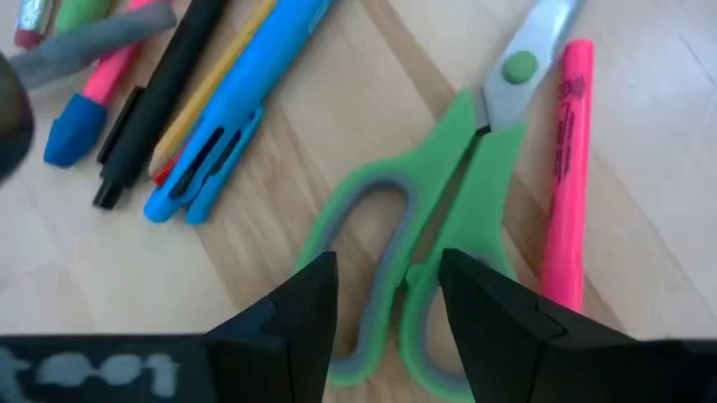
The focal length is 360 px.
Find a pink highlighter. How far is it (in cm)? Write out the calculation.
Position in the image: (78, 127)
Edges: (60, 166), (111, 54)
Size in the image = √((111 - 60)² + (166 - 54)²) = 123 px
Physical size ≈ 4.1 cm
Distance from the camera = focal length × physical size / size in the image = 360 × 4.1 / 123 = 12.0 cm
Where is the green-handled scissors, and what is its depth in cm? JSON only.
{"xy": [482, 118], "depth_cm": 11.8}
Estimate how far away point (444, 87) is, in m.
0.12
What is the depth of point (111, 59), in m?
0.12
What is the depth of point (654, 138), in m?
0.12
